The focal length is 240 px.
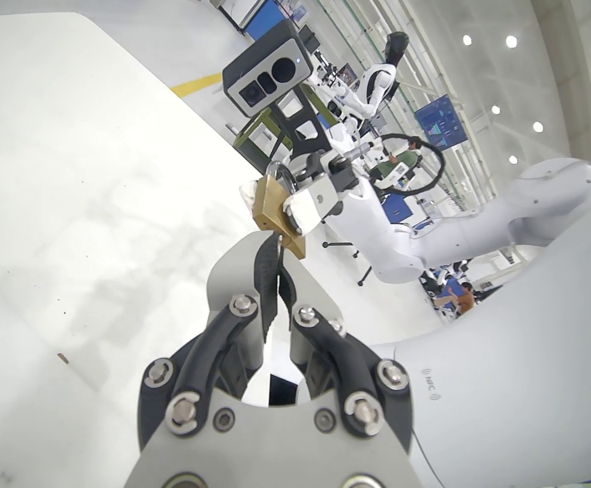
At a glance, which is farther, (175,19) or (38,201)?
(175,19)

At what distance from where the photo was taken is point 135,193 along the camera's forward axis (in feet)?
1.047

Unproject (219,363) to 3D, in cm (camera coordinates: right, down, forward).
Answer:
(-2.3, 3.6, 7.0)

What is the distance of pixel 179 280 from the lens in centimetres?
30.4

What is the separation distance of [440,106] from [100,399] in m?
5.836

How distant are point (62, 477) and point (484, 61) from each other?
625.6cm

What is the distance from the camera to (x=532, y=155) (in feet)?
14.371

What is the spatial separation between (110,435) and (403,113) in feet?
19.670

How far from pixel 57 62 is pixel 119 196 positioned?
0.250 meters

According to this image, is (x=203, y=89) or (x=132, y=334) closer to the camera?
(x=132, y=334)

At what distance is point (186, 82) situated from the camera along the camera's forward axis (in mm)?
2020

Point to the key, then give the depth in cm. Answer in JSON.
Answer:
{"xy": [278, 241], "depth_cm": 12.5}

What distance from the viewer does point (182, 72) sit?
2.068 meters

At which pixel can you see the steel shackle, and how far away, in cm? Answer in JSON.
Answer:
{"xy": [285, 175], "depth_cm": 15.7}

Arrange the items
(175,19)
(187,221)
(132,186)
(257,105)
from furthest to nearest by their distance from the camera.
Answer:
(175,19)
(187,221)
(132,186)
(257,105)

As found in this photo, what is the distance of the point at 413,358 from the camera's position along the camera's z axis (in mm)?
336

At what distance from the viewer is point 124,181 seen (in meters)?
0.314

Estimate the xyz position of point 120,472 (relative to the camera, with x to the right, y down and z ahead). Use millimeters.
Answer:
(-140, 184, 163)

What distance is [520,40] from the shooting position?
3.359 meters
